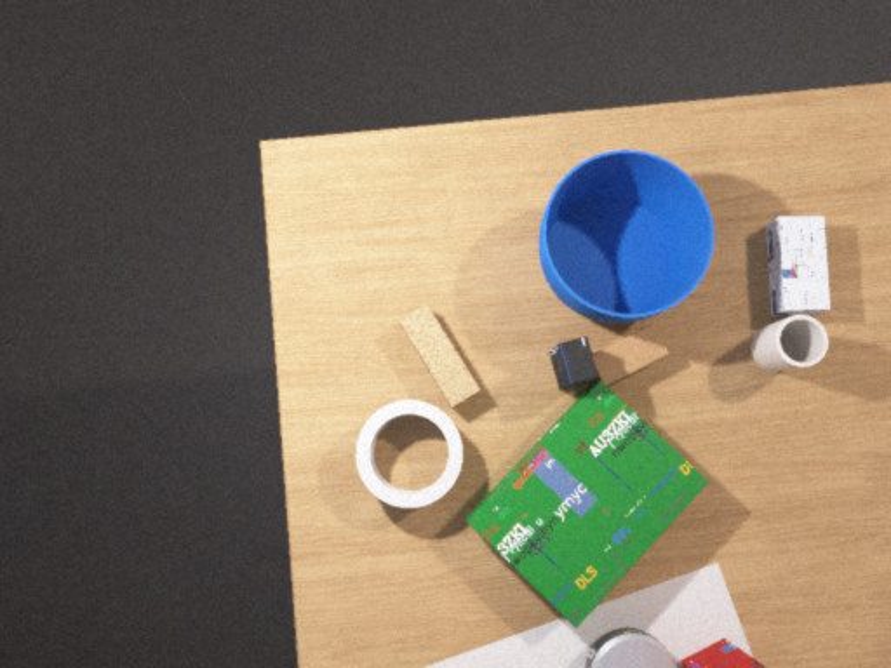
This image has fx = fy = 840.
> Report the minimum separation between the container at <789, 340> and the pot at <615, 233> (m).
0.091
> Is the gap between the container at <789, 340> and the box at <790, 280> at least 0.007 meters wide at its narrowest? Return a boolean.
true
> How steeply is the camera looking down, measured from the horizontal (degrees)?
83
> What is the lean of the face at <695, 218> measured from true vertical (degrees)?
3
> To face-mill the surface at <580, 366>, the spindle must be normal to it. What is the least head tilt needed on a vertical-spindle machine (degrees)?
0
